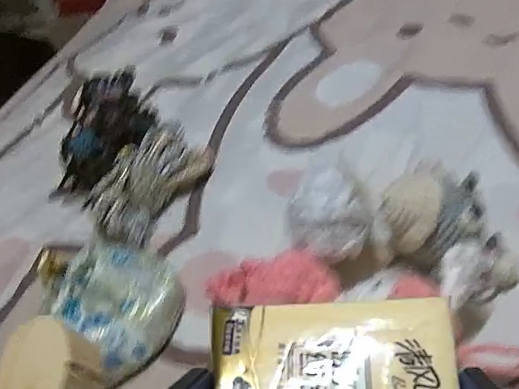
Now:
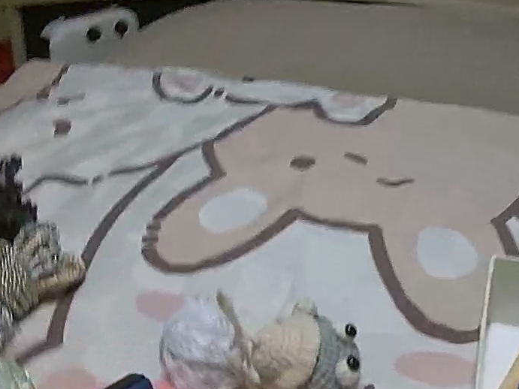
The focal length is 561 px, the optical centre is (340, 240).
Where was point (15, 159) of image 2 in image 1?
[127, 72]
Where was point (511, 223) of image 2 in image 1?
out of view
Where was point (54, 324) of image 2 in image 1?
[189, 214]
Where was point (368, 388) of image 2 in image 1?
[495, 235]
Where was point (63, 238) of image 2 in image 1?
[188, 134]
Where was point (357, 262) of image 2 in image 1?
[473, 118]
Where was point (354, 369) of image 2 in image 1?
[478, 217]
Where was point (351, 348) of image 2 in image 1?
[473, 198]
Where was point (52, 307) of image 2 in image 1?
[186, 199]
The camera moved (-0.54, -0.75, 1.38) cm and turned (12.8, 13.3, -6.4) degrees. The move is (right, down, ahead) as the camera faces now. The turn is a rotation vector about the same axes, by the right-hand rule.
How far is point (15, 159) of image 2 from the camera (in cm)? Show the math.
In image 1: (127, 72)
Lens distortion: too large to triangulate
Estimated depth ≈ 36.3 cm
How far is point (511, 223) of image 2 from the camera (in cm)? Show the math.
In image 1: out of view, so can't triangulate
Estimated depth ≈ 43.3 cm
